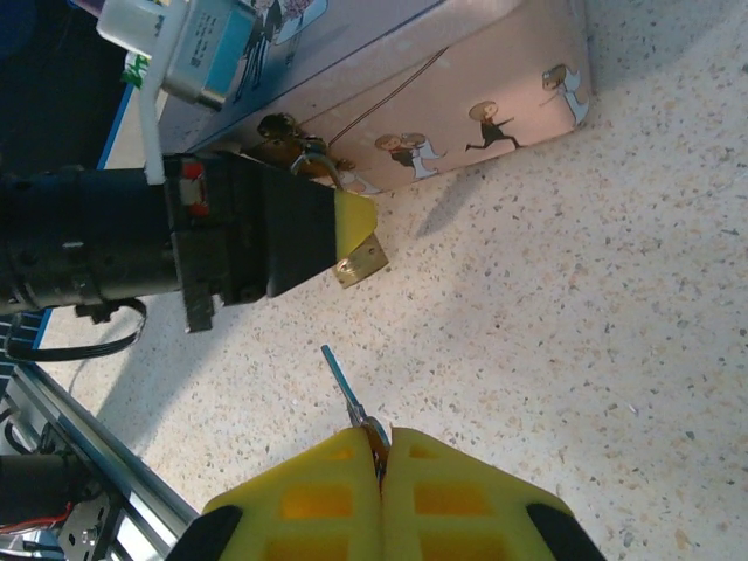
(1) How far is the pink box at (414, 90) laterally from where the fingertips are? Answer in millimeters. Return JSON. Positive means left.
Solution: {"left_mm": -13}
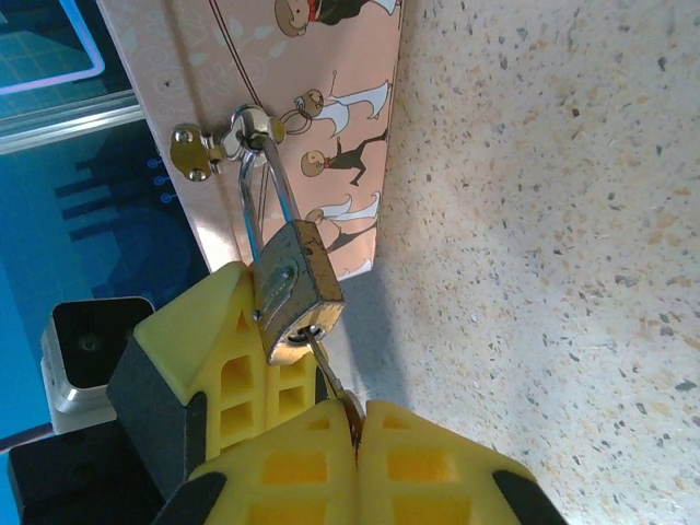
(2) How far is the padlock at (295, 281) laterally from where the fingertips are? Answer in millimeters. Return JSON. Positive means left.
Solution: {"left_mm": 15}
